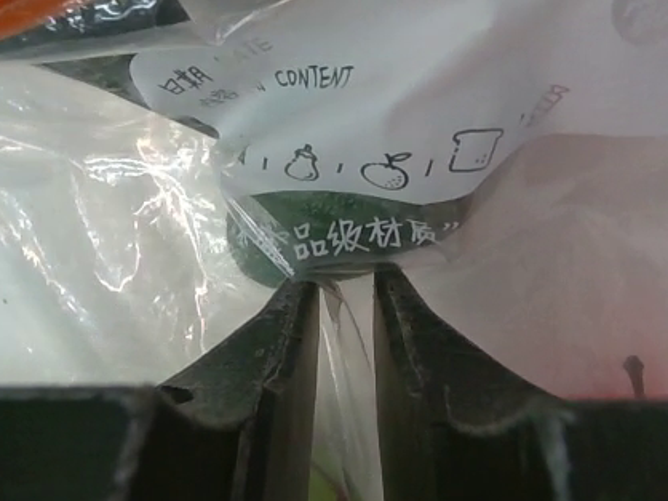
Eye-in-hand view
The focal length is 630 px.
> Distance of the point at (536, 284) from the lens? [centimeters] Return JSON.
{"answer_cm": 18.6}
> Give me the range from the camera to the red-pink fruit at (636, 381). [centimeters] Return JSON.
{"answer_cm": 19.0}
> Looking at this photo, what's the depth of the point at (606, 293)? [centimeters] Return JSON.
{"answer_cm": 18.3}
